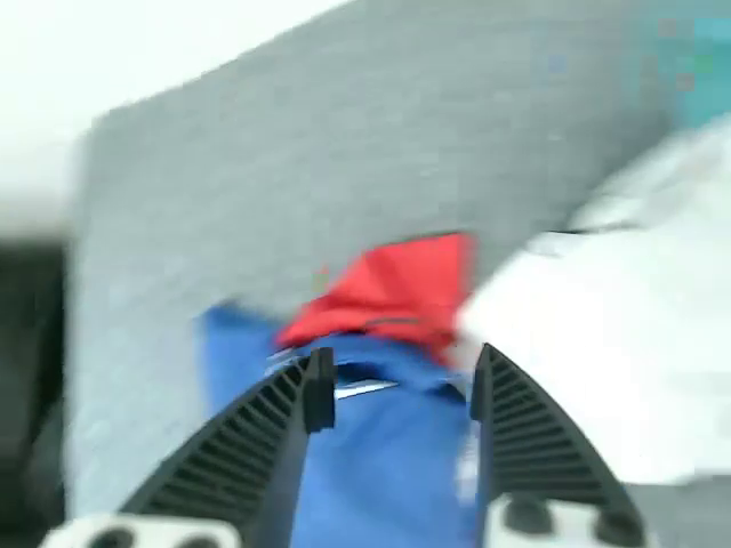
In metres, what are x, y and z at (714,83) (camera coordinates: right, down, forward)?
(0.207, -0.113, 0.304)

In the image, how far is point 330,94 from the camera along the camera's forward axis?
0.42 metres

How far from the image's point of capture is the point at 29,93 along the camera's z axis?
1.596 feet

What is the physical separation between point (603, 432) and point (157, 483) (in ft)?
0.89

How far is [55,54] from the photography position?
17.77 inches

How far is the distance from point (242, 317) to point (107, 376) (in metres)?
0.17

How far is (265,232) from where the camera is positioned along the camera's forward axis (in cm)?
42.1

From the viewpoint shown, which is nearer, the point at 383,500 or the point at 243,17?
the point at 383,500

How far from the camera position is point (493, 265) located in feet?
1.10

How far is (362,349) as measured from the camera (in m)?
0.33

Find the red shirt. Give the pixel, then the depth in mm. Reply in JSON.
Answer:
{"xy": [394, 287], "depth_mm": 339}

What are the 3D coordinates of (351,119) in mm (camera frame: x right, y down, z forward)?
(-10, -124, 410)

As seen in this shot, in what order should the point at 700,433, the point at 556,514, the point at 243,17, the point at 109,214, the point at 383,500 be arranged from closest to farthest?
the point at 556,514, the point at 700,433, the point at 383,500, the point at 243,17, the point at 109,214

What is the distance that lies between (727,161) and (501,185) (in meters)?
0.12

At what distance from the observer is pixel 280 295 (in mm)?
402

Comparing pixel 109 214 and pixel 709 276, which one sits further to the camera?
pixel 109 214

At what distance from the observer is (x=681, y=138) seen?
305 millimetres

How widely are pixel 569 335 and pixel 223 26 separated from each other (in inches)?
14.95
